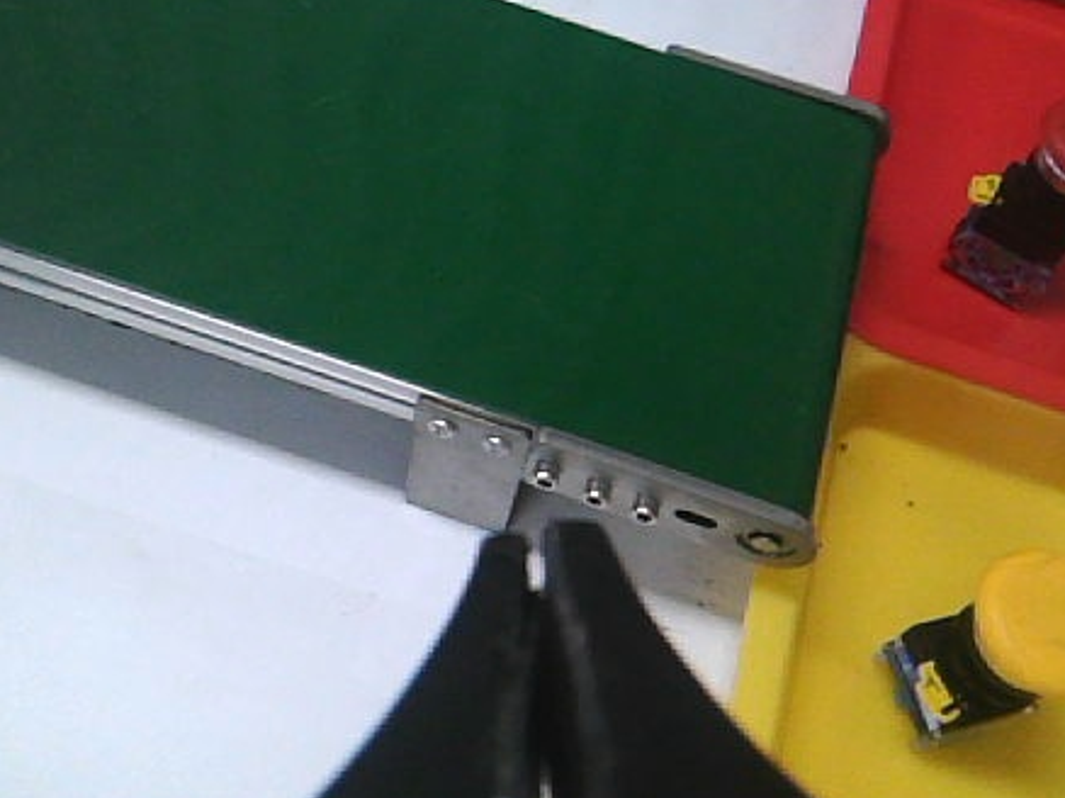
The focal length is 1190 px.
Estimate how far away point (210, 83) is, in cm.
36.8
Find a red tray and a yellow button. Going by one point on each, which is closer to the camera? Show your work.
Red tray: at (1012, 6), depth ≈ 53.5 cm
Yellow button: at (1044, 621), depth ≈ 29.7 cm
Depths: 29.7 < 53.5
Closer to the camera: yellow button
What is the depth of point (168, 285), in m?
0.328
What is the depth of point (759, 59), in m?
0.501
